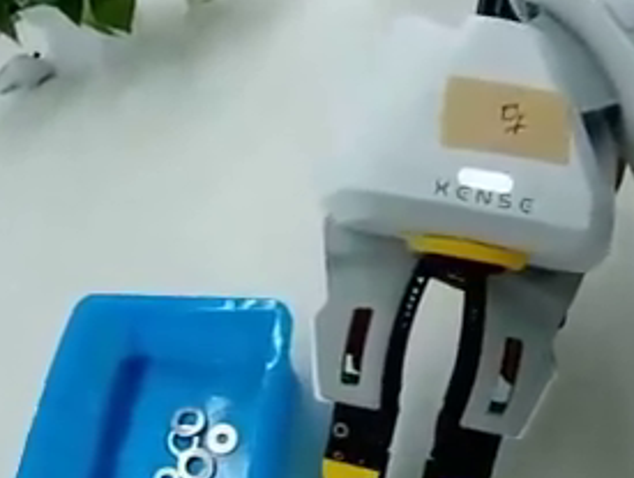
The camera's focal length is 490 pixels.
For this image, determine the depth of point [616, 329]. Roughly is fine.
25 cm
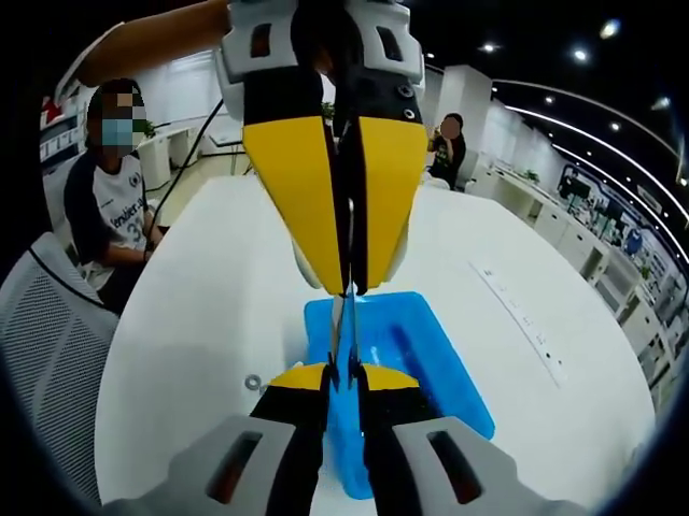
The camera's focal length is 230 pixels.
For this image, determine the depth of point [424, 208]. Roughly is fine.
58 cm
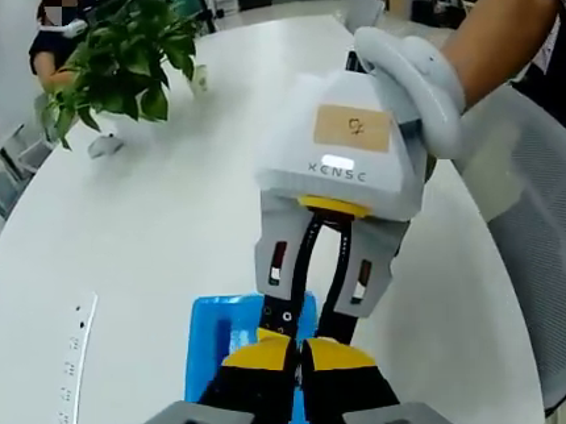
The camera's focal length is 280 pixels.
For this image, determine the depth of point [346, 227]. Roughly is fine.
15 cm
